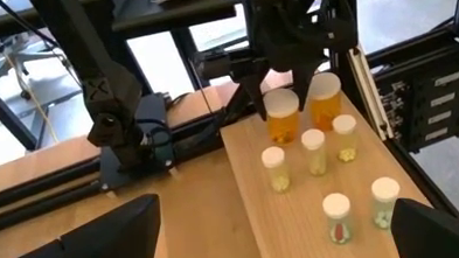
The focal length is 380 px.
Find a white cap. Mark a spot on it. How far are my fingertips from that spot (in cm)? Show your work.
Where the fingertips would meet: at (277, 215), depth ≈ 11.0 cm
White cap: at (279, 99), depth ≈ 47.5 cm
Ahead = object depth - fingertip depth = 47.5 - 11.0 = 36.5 cm
Right of the fingertips ≈ 3.6 cm
Down from the fingertips ≈ -8.2 cm
Distance = sqrt(ahead^2 + right^2 + down^2) = sqrt(36.5^2 + 3.6^2 + (-8.2)^2) = 37.6 cm
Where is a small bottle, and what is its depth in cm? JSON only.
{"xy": [313, 138], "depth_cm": 44.3}
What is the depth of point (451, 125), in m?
0.713
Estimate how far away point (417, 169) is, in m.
0.488
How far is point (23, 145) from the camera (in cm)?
220.8
